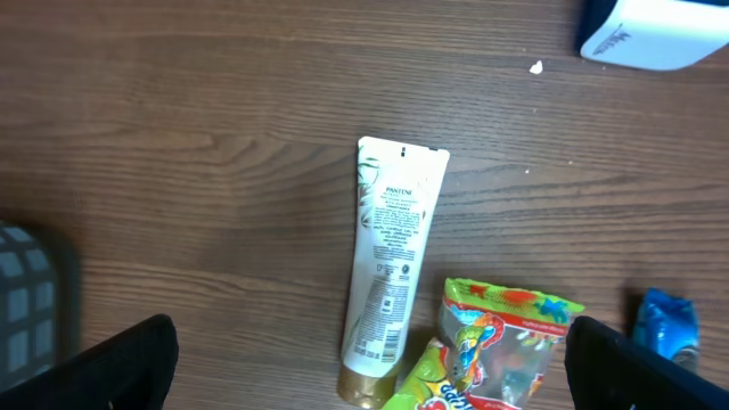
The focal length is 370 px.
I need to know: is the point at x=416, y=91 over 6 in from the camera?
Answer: yes
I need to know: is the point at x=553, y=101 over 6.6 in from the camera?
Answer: yes
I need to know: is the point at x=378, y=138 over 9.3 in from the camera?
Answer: yes
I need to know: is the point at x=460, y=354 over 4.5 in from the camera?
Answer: yes
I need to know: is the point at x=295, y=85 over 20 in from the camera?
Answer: no
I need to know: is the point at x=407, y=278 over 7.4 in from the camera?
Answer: yes
